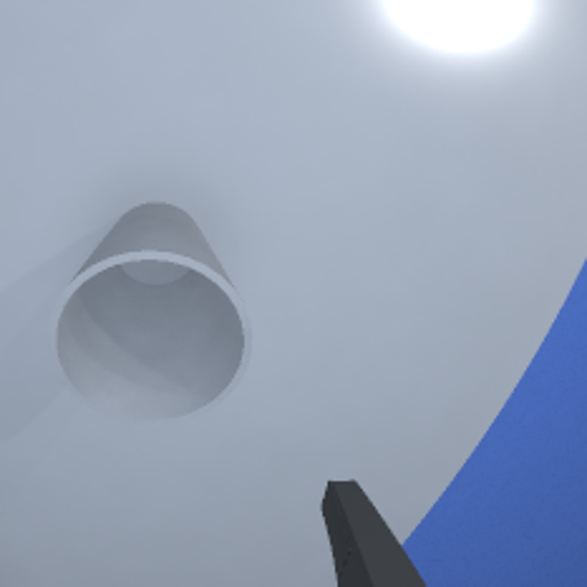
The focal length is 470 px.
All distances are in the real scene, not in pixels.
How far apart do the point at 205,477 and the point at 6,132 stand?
27.7 cm

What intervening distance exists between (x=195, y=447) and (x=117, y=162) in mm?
204

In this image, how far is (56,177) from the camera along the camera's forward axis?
224 millimetres

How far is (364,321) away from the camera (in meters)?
0.304

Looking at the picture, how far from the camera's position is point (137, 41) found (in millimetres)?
207

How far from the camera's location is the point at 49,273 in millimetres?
244

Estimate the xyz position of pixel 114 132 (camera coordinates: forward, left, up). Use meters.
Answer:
(0.223, 0.084, 0.087)

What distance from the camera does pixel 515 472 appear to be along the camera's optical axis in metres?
1.875

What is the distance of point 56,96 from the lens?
20.7 cm

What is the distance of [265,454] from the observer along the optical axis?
1.109ft

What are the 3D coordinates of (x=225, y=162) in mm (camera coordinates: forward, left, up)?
(244, 32, 70)

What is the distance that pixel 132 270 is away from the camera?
25.2 cm

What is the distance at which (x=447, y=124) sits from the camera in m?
0.259

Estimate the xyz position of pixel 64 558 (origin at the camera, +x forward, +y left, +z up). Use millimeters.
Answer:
(348, 210, -239)
